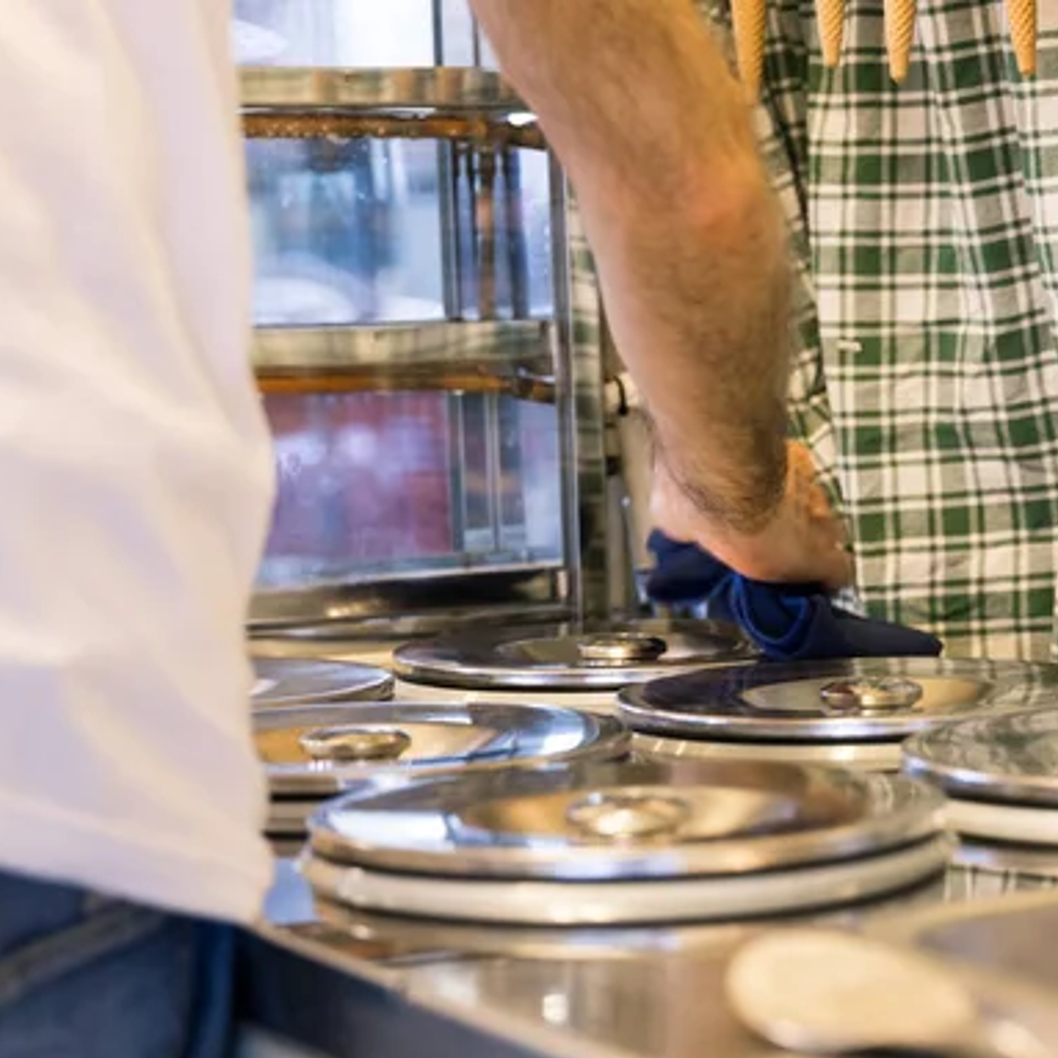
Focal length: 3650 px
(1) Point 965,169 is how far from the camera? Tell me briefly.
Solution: Point 965,169 has a depth from the camera of 79.6 in.
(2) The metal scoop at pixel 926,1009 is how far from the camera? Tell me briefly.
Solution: The metal scoop at pixel 926,1009 has a depth from the camera of 44.1 in.
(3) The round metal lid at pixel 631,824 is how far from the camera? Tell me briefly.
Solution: The round metal lid at pixel 631,824 has a depth from the camera of 53.5 in.
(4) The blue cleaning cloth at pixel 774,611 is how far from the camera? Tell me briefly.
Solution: The blue cleaning cloth at pixel 774,611 has a depth from the camera of 75.8 in.
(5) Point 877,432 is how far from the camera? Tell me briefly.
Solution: Point 877,432 has a depth from the camera of 81.4 in.
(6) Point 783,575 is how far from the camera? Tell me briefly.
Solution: Point 783,575 has a depth from the camera of 75.1 in.
